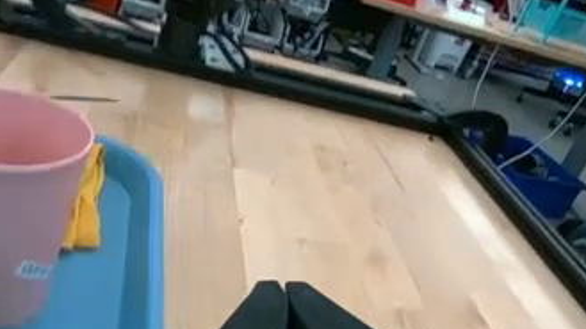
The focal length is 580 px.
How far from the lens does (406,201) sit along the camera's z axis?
578mm

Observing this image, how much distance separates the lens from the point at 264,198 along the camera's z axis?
49.1 centimetres

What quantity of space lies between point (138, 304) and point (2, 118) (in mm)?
123

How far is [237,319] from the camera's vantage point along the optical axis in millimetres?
84

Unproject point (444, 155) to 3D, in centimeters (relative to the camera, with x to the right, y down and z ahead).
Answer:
(17.9, -0.9, 72.6)

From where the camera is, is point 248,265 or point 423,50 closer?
point 248,265

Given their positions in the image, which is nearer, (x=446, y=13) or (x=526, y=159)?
(x=446, y=13)

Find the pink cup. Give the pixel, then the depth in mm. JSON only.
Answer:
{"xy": [2, 194], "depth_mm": 228}

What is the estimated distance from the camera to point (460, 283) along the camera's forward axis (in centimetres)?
47.6

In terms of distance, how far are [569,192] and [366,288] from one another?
2.601 metres

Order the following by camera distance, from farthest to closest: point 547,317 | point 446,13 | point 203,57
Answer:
1. point 446,13
2. point 203,57
3. point 547,317

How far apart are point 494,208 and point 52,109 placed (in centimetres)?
48.8

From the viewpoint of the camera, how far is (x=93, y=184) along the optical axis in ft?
1.311

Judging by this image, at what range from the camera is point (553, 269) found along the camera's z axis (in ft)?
1.791

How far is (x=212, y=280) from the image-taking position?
0.374m

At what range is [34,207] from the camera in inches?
9.42

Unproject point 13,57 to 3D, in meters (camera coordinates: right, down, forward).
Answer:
(-0.289, -0.111, 0.572)
